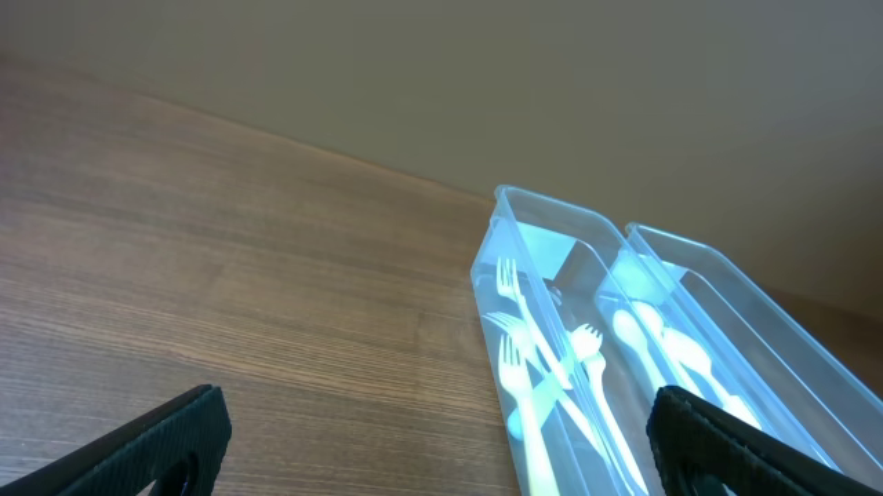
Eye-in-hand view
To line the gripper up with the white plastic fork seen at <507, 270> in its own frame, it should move 5.3 cm to the right and 10.5 cm down.
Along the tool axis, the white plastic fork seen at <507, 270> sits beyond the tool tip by 25.1 cm.
